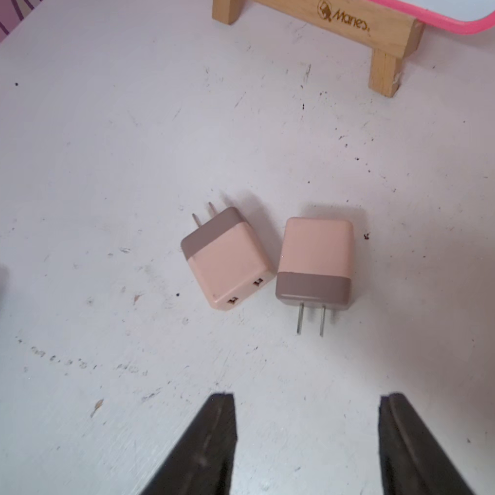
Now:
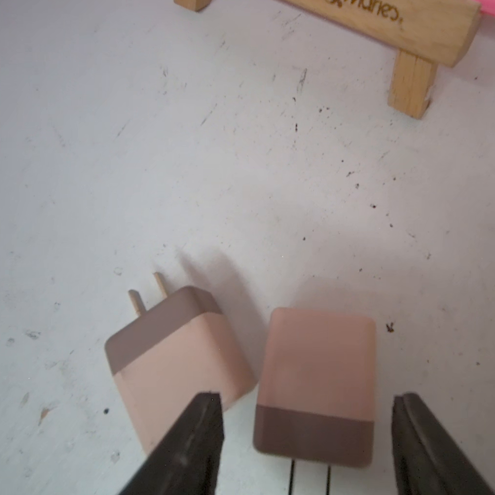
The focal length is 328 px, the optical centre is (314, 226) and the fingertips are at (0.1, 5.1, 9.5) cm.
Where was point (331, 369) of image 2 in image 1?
[324, 250]
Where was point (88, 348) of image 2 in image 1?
[163, 257]
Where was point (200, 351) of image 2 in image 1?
[241, 242]
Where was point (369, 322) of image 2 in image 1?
[349, 223]
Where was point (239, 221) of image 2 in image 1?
[263, 171]
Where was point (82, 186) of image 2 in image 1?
[152, 152]
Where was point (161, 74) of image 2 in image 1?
[204, 71]
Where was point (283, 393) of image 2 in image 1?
[294, 263]
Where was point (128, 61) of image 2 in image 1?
[179, 63]
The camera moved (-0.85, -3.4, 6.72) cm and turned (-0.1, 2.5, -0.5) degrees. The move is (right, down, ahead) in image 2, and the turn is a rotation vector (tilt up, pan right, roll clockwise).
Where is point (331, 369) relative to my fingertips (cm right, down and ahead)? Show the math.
Same point in image 1: (324, 250)
Lens distortion: small
Without the rotation = (324, 250) rotated by (0.1, -2.5, 0.5) degrees = (309, 249)
Parallax in y = 249 - 369 = -120 px
Pixels from centre = 249 - 226 = 23 px
Depth = (focal length * move down - pixels from centre * move ahead) / parallax = (328 * (-3.4) - 23 * 6.72) / (-120) = (-1115.2 - 154.56) / (-120) = -1269.76 / (-120) = 10.6 cm
Right of the camera ~ 0.6 cm
Down from the camera ~ 4.4 cm
From the fingertips = (right, down, depth) - fingertips = (0.6, 4.4, 10.6) - (0.1, 5.1, 9.5) = (0.5, -0.7, 1.1) cm
Would closing now pinch that exact spot? maybe
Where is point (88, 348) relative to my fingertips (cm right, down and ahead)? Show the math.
Same point in image 1: (163, 257)
Lens distortion: small
Without the rotation = (163, 257) rotated by (0.1, -2.5, 0.5) degrees = (145, 256)
Parallax in y = 256 - 348 = -92 px
Pixels from centre = 256 - 226 = 30 px
Depth = (focal length * move down - pixels from centre * move ahead) / parallax = (328 * (-3.4) - 30 * 6.72) / (-92) = (-1115.2 - 201.6) / (-92) = -1316.8 / (-92) = 14.3 cm
Right of the camera ~ -9.8 cm
Down from the camera ~ 5.0 cm
From the fingertips = (right, down, depth) - fingertips = (-9.8, 5.0, 14.3) - (0.1, 5.1, 9.5) = (-9.9, -0.1, 4.8) cm
Would closing now pinch that exact spot? no
